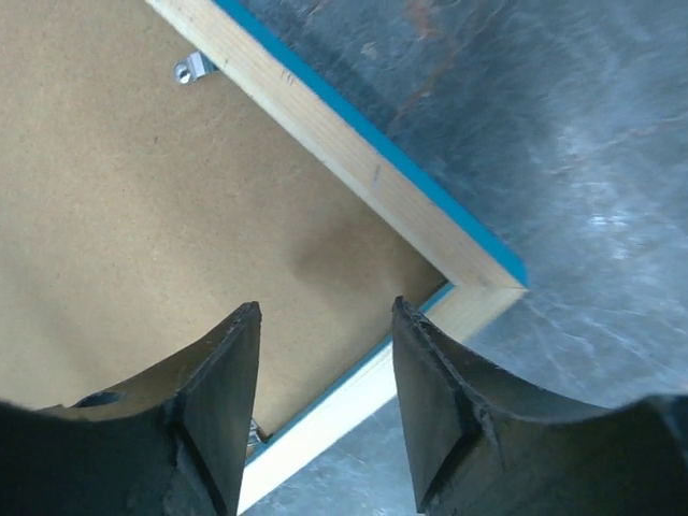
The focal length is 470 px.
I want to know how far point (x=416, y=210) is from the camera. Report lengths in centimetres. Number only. 14.1
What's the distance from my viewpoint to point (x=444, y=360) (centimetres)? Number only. 9.4
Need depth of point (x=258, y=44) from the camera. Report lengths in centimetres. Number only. 13.7
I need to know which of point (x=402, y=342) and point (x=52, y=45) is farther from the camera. point (x=52, y=45)
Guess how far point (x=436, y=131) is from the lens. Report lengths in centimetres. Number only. 14.8
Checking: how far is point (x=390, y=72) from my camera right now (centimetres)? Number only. 14.6
